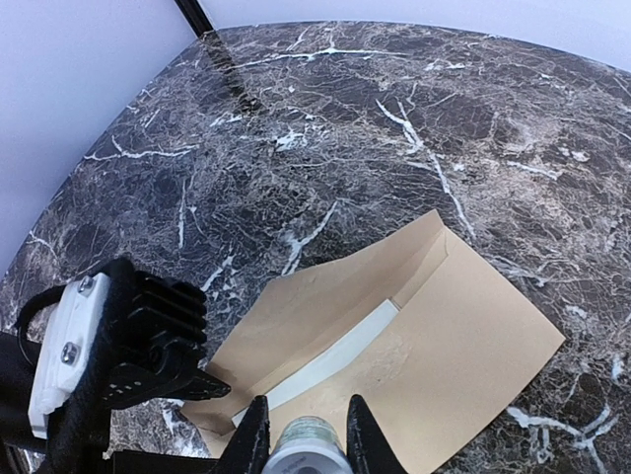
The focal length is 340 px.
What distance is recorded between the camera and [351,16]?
426mm

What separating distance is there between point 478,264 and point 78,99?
631mm

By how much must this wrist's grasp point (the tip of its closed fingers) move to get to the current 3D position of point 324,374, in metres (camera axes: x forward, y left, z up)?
(0.100, -0.011, -0.031)

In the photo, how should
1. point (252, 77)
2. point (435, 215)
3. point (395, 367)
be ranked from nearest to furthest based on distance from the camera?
point (395, 367) → point (435, 215) → point (252, 77)

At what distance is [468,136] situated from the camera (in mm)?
250

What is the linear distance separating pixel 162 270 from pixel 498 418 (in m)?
0.283

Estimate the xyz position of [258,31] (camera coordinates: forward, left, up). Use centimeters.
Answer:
(48.9, 7.9, 34.4)

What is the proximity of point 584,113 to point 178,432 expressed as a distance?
1.404 ft

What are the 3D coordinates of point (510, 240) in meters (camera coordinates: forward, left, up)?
(0.198, -0.136, -0.002)

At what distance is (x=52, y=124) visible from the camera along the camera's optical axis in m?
0.442

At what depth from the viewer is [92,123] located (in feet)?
1.636

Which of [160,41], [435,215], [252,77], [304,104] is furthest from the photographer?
[160,41]

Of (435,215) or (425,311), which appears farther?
(435,215)

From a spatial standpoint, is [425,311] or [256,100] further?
[256,100]

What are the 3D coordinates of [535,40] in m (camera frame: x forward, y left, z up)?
(0.300, -0.282, 0.241)

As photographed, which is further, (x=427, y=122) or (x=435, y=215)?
(x=427, y=122)

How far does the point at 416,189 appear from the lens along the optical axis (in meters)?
0.242

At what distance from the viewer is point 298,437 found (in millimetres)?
77

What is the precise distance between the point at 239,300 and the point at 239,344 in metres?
0.042

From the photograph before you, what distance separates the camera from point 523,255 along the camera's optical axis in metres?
0.190

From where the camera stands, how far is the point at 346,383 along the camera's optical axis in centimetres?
18.7

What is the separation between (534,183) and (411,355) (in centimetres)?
15.6

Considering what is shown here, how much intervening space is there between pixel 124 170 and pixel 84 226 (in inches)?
3.62

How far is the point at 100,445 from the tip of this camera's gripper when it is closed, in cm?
9.4

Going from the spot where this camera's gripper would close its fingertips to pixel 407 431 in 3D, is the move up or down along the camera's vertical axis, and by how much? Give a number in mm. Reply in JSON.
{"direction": "down", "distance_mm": 56}

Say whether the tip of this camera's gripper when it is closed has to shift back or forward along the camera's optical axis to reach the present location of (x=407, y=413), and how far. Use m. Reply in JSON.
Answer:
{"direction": "forward", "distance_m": 0.074}

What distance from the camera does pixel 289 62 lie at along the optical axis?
39.4cm
